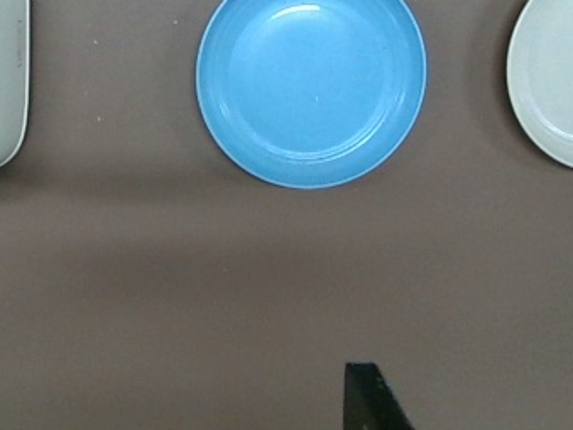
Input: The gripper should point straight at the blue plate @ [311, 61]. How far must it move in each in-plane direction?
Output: Right by 11.3 cm and up by 8.4 cm.
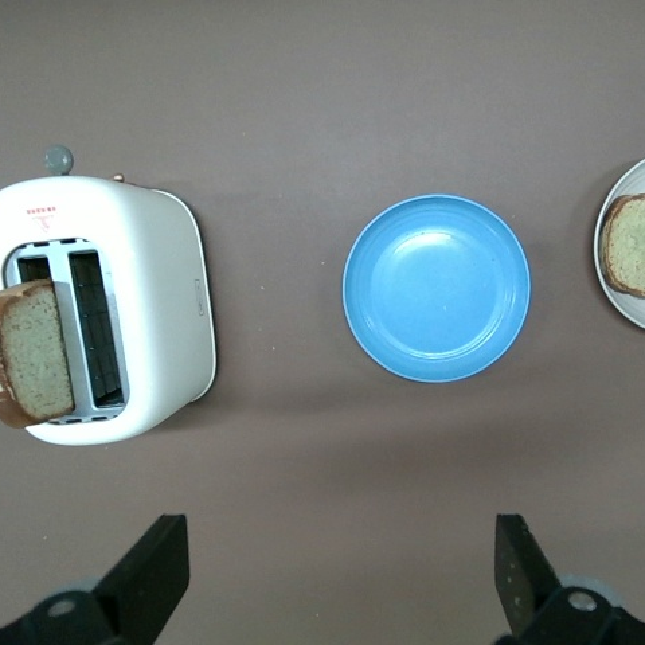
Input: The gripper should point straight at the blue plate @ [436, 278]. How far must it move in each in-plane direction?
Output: Right by 7.4 cm and up by 8.0 cm.
